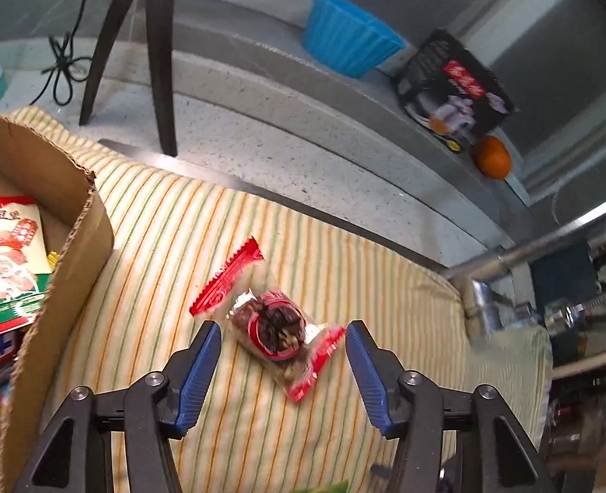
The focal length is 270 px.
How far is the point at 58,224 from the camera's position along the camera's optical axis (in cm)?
11.2

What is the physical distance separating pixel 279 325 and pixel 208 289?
4.2 cm

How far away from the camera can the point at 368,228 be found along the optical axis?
11.42 inches

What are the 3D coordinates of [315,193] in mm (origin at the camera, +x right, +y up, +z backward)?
(13, 54, -274)

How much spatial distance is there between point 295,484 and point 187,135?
0.30m

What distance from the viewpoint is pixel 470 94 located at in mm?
226

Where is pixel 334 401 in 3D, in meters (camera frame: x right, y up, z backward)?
(0.023, -0.104, -0.160)

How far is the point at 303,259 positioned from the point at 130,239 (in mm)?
119

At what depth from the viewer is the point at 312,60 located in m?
0.23

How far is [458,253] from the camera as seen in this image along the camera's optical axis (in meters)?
0.38

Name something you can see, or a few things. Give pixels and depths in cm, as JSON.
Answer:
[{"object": "red-ended nut snack packet", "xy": [276, 331], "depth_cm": 13.6}, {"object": "cardboard box", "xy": [69, 210], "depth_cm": 10.6}, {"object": "striped cloth", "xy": [183, 245], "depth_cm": 15.6}]

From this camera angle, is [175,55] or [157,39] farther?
[175,55]

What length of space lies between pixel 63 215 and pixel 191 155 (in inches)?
5.31

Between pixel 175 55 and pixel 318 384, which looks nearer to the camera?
pixel 318 384

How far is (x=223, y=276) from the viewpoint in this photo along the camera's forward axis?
0.14 meters

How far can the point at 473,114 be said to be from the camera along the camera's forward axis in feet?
0.81

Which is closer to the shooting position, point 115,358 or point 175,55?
point 115,358

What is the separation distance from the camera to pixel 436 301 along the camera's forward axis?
248 mm
